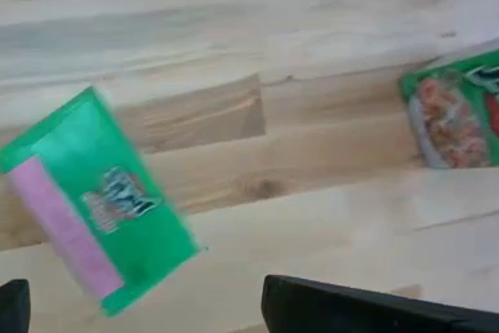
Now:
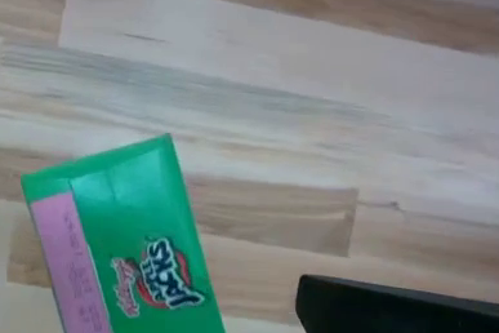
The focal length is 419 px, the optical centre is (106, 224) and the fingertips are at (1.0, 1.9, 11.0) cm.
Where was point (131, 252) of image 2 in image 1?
[94, 185]
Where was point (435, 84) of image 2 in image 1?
out of view
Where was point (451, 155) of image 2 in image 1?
[323, 21]
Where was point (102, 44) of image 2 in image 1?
[0, 15]
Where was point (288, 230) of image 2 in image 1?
[212, 128]
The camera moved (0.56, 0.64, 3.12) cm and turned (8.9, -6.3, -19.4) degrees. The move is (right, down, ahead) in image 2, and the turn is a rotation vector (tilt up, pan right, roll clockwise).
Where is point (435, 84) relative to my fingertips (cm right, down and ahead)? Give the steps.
Match in image 1: out of view, so can't triangulate
Depth by eye ≈ 23.1 cm
Right of the camera ≈ 18.4 cm
Down from the camera ≈ -7.8 cm
Offset = (right, down, depth) − fingertips = (18.4, -7.8, 23.1) − (1.0, 1.9, 11.0) = (17.4, -9.7, 12.1) cm
Between the fingers? no
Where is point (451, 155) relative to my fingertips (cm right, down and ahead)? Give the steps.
Match in image 1: (323, 21)
Lens distortion: small
Without the rotation = (323, 21) rotated by (-8.9, 6.3, 19.4) degrees = (419, 175)
Disparity in x = 419 − 451 = -32 px
Pixels from centre = 419 − 106 = 313 px
Depth = (focal length × move right − pixels from centre × move ahead) / disparity = (419 × 0.56 − 313 × 3.12) / (-32) = (234.64 − 976.56) / (-32) = -741.92 / (-32) = 23.2 cm
Right of the camera ≈ 19.4 cm
Down from the camera ≈ -3.9 cm
Offset = (right, down, depth) − fingertips = (19.4, -3.9, 23.2) − (1.0, 1.9, 11.0) = (18.4, -5.8, 12.2) cm
Between the fingers? no
